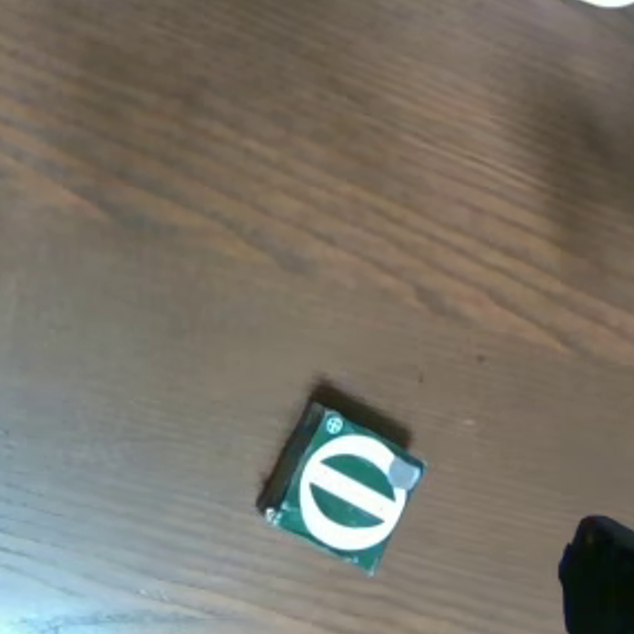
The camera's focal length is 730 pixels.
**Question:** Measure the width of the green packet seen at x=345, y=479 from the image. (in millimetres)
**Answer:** 66 millimetres

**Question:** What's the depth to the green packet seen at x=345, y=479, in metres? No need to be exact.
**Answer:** 0.35 metres

